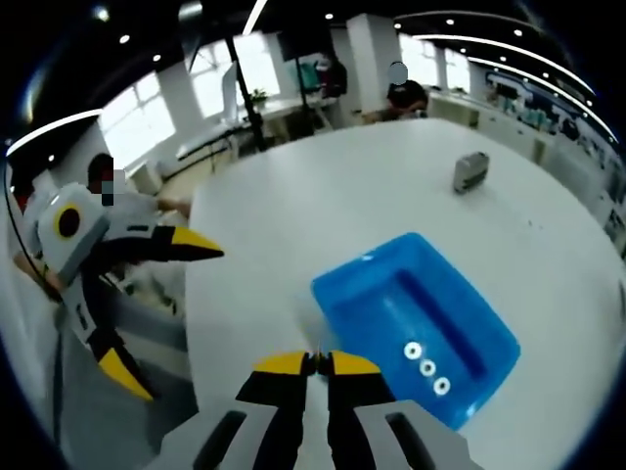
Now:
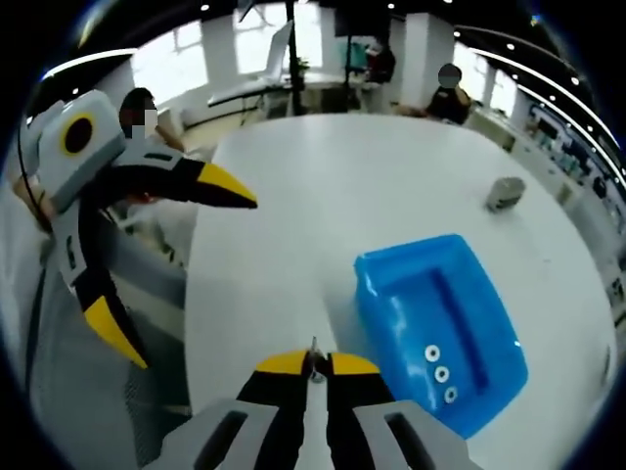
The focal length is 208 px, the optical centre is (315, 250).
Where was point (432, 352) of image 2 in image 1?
[412, 350]
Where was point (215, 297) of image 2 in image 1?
[210, 337]
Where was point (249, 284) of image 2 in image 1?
[236, 321]
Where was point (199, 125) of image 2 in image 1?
[176, 175]
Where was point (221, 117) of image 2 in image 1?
[195, 164]
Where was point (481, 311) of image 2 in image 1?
[454, 300]
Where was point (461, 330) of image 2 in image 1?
[439, 322]
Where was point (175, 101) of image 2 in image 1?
[148, 155]
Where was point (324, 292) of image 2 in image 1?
[299, 315]
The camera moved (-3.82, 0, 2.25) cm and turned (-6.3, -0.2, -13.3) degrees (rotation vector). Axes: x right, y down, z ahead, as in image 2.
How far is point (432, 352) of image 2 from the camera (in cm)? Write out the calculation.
Same point in image 1: (412, 350)
Lens distortion: too large to triangulate
Estimated depth ≈ 15.3 cm
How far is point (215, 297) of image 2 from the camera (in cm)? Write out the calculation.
Same point in image 1: (210, 337)
Lens distortion: too large to triangulate
Estimated depth ≈ 19.7 cm
